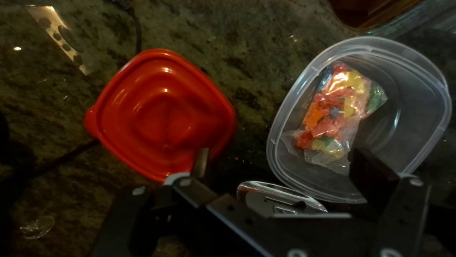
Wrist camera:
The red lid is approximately 6.2 inches in width.
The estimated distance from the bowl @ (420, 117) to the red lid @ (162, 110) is 11.2 inches.
